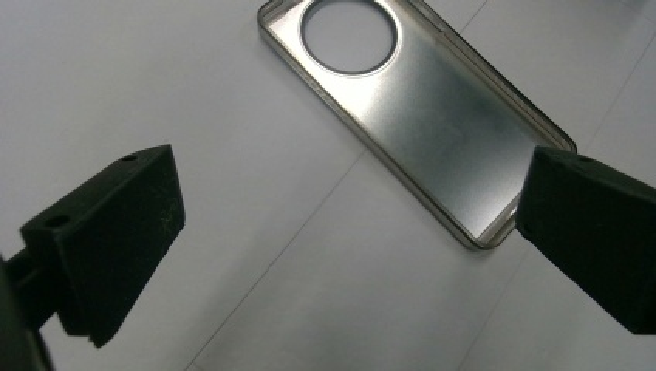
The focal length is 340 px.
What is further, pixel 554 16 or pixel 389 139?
pixel 554 16

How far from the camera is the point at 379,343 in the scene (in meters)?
0.15

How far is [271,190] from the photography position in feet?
0.53

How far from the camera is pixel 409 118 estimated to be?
174 mm

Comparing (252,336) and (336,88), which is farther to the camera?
(336,88)

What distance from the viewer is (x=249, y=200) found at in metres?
0.16

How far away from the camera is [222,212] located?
0.16 meters

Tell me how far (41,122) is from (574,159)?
21.3 centimetres

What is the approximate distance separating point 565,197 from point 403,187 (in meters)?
0.09

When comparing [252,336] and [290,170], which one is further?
[290,170]

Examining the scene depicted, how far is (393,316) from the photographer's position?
0.15 m

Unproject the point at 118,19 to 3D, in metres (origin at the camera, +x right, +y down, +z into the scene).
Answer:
(-0.111, -0.089, 0.178)

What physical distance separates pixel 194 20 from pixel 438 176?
0.15 metres

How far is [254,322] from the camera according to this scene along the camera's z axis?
14.5 centimetres

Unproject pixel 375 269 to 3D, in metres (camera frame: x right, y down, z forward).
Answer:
(0.022, 0.039, 0.154)

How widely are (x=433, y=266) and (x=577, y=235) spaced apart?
8.8 centimetres

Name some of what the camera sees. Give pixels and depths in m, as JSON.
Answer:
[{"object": "case", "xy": [426, 116], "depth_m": 0.175}]

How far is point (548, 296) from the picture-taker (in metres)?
0.16
